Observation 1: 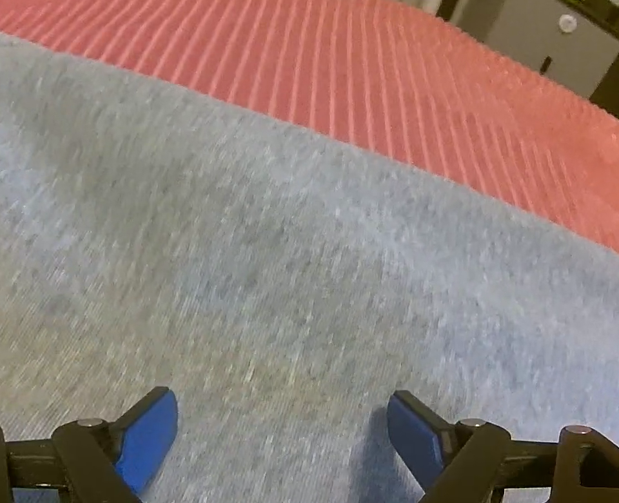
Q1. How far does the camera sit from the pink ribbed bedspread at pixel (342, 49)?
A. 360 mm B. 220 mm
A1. A.

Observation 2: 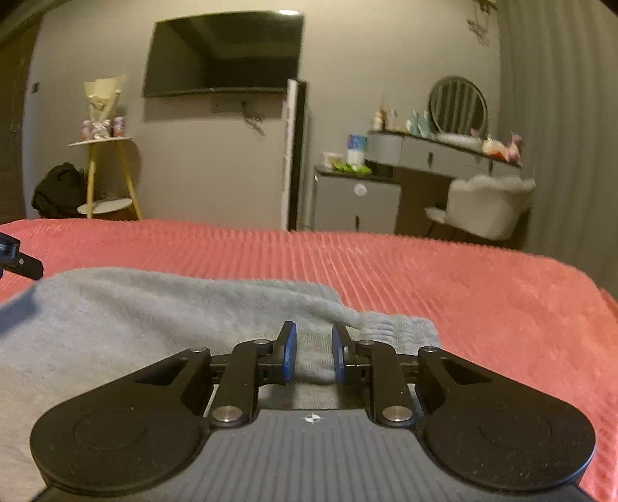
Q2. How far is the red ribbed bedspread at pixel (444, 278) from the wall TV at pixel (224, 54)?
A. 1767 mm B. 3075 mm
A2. A.

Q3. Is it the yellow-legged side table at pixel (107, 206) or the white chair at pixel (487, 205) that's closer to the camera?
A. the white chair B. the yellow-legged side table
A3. A.

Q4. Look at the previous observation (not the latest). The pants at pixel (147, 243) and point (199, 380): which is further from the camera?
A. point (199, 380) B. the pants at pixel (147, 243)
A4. B.

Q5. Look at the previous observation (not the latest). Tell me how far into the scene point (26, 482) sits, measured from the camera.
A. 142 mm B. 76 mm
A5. B.

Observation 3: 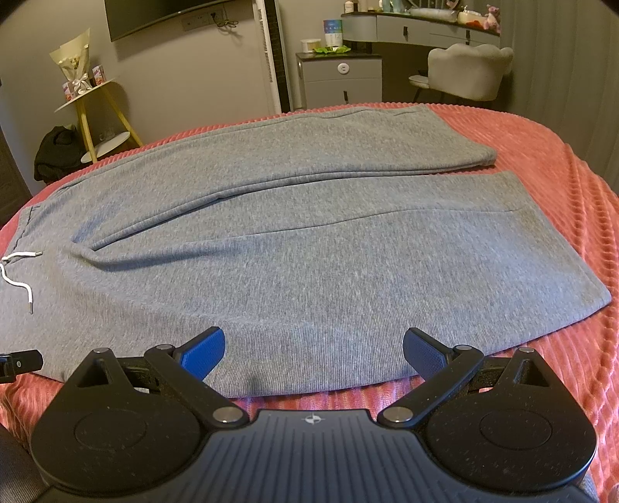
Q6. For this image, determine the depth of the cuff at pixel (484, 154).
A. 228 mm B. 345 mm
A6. B.

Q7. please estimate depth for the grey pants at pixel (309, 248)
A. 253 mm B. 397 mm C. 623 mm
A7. A.

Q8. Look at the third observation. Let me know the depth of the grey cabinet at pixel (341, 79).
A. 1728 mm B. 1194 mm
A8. B.

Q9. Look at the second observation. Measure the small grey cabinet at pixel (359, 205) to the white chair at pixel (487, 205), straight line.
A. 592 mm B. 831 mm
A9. A.

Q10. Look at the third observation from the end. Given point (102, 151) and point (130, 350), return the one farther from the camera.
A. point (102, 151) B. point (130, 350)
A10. A.

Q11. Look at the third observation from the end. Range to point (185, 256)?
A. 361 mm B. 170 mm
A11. B.

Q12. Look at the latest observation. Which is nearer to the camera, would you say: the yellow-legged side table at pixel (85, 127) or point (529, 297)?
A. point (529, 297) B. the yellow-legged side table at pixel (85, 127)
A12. A.

